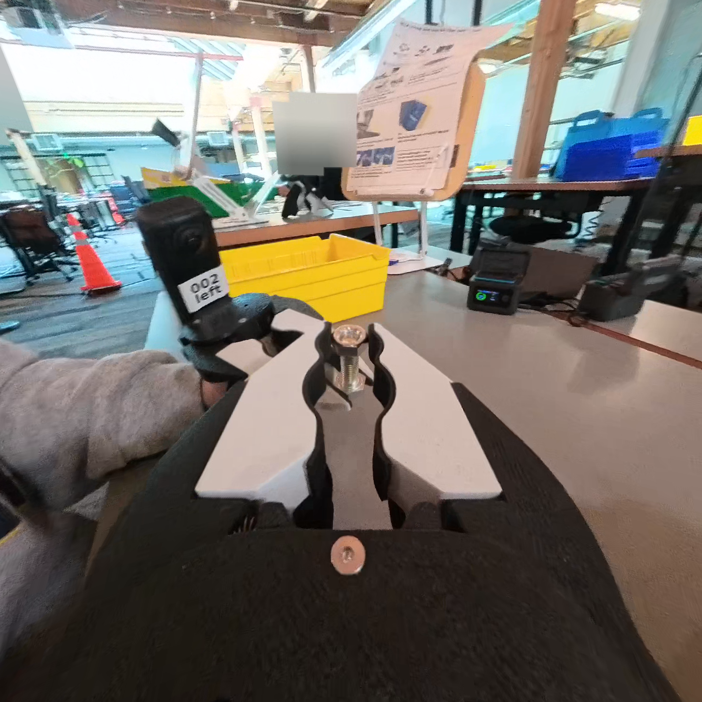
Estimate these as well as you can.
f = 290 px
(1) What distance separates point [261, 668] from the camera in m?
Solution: Around 0.04 m.
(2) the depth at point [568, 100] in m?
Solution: Around 3.25 m.
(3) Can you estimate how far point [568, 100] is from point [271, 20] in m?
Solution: Around 4.77 m.
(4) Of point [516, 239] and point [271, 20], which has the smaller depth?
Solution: Point [516, 239].
